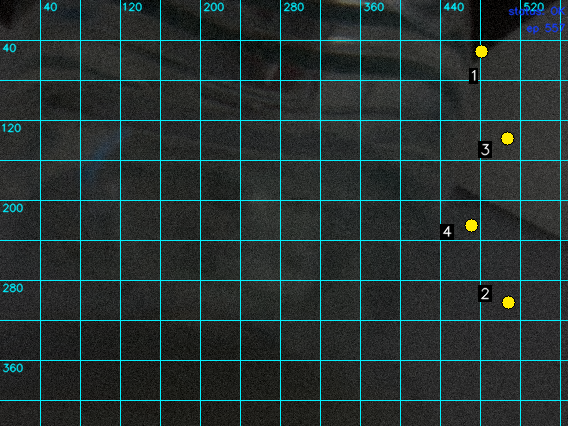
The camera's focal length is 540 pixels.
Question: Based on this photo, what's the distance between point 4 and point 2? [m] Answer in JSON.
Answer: {"answer_m": 0.069}

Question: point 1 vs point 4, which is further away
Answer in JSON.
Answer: {"answer": "point 4"}

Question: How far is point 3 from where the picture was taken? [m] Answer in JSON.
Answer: {"answer_m": 0.388}

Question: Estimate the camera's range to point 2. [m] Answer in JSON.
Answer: {"answer_m": 0.365}

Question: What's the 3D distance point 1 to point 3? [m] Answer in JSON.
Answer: {"answer_m": 0.327}

